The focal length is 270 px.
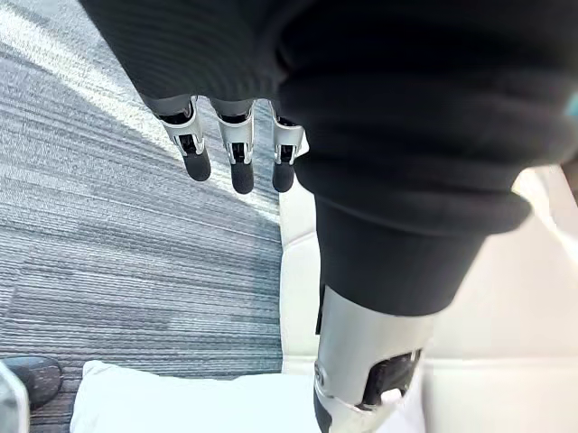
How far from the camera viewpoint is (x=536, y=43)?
42 mm

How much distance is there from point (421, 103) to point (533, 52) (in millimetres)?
18

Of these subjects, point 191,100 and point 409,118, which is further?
point 191,100

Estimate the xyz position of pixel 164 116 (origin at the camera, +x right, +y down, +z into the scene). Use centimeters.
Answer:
(-6.1, -5.0, 12.7)

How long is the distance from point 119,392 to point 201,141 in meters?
0.344

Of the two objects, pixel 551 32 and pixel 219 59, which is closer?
pixel 551 32

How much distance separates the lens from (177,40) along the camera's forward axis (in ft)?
0.203

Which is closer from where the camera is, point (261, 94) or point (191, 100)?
point (261, 94)

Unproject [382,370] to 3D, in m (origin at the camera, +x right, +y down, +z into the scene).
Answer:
(0.021, 0.035, 0.065)

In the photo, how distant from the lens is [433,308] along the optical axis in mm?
60

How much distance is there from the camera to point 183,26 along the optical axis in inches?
2.27

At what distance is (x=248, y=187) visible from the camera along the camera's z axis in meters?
0.200

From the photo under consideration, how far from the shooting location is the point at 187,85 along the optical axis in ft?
0.265

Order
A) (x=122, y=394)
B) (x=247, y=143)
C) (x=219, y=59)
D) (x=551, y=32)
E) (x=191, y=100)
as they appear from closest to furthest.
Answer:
(x=551, y=32)
(x=219, y=59)
(x=191, y=100)
(x=247, y=143)
(x=122, y=394)

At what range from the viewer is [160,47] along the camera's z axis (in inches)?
2.59

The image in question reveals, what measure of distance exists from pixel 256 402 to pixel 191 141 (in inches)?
14.81

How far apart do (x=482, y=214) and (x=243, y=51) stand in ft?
0.196

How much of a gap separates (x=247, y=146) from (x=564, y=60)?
0.487 feet

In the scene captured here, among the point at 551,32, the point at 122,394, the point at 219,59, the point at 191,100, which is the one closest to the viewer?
the point at 551,32

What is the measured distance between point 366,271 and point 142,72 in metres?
0.082

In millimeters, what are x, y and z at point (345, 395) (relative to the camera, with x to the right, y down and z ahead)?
(13, 44, 71)

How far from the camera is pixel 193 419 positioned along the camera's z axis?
34.4 centimetres

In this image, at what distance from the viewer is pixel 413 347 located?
0.064 metres
